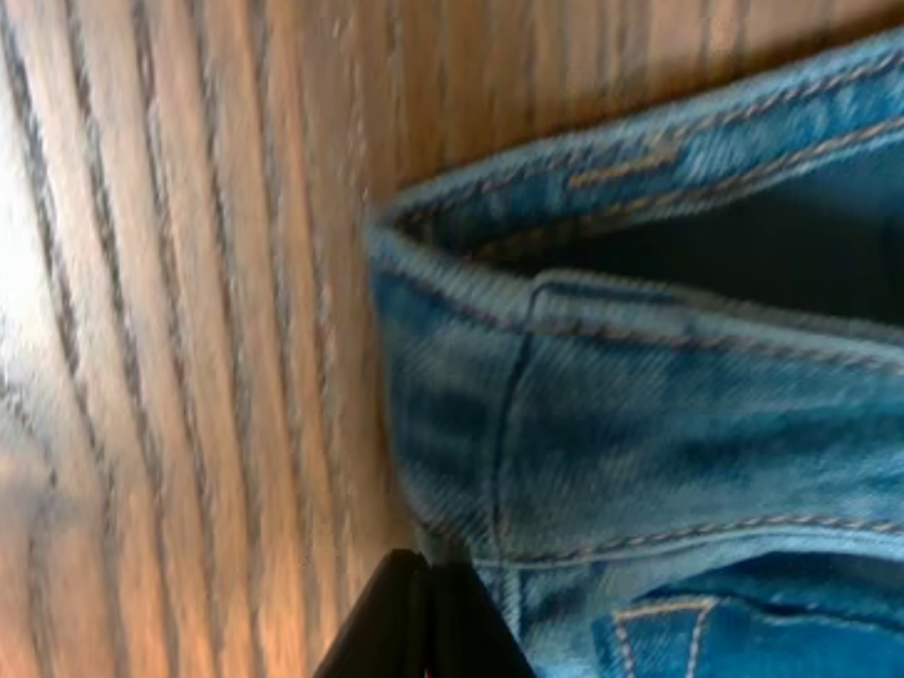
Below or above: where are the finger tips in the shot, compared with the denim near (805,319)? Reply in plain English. In the shot, the finger tips are below the denim near (805,319).
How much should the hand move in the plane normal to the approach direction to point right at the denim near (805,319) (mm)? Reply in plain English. The gripper should go 43 millimetres to the right and 31 millimetres up.
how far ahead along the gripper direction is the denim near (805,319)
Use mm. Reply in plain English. I'd say 11 millimetres.
